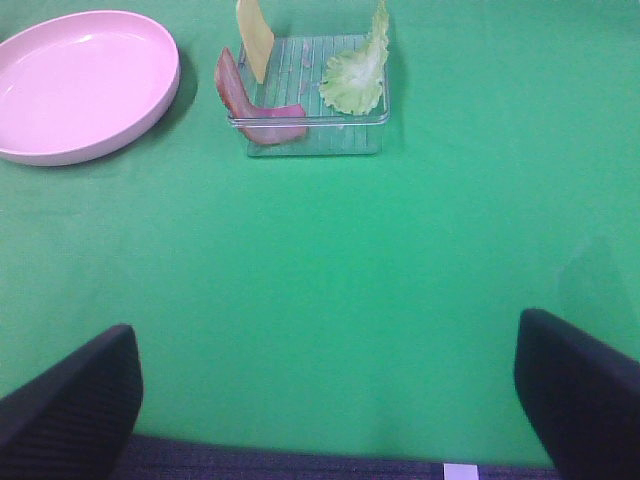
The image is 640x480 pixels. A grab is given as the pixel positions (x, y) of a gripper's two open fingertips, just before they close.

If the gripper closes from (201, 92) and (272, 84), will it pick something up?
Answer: Yes

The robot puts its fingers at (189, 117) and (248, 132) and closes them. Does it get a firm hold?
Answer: No

